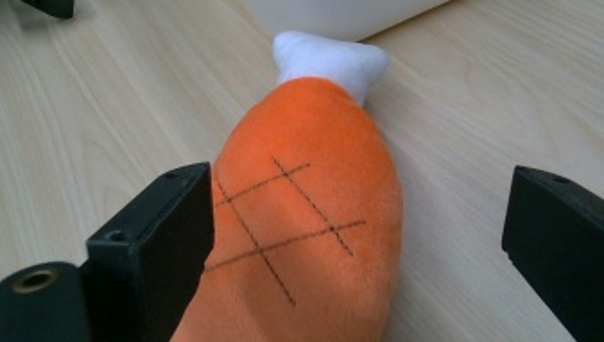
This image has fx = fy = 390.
range to point x=237, y=316:
11.8cm
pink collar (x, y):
Can't see any pink collar
the drumstick at x=300, y=217 vs point x=120, y=110 nearer camera:
The drumstick at x=300, y=217
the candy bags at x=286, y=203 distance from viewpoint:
No candy bags in this image
